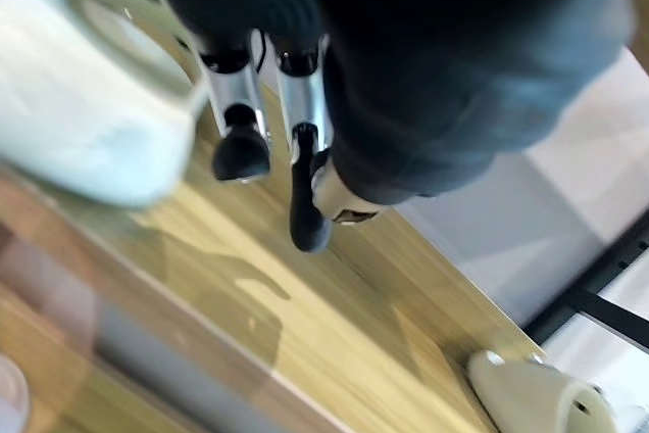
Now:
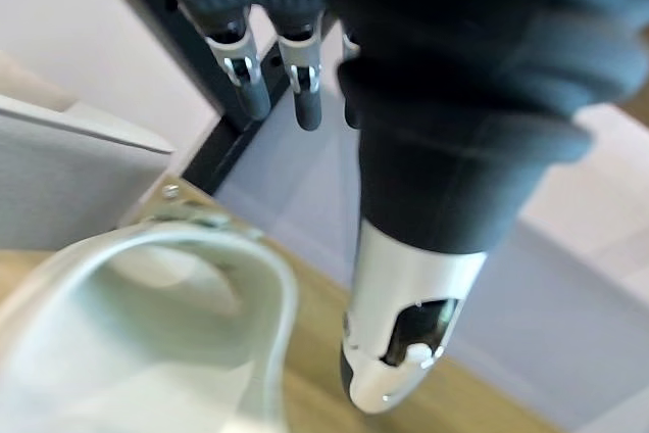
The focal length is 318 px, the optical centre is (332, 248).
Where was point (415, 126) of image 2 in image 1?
on the gripper
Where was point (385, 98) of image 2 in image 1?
on the gripper
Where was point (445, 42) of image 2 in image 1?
on the gripper
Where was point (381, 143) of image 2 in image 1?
on the gripper
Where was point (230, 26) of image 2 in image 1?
on the gripper
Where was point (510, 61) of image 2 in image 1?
on the gripper
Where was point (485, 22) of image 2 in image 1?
on the gripper
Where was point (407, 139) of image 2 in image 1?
on the gripper
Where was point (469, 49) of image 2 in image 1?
on the gripper
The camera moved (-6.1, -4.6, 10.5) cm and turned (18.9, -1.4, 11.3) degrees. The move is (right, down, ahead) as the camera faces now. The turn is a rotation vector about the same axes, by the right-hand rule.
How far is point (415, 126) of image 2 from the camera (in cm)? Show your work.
Match in image 1: it moves with the camera, so can't triangulate
Depth by eye ~ 5.8 cm
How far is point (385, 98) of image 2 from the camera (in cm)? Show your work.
Match in image 1: it moves with the camera, so can't triangulate
Depth by eye ~ 5.8 cm
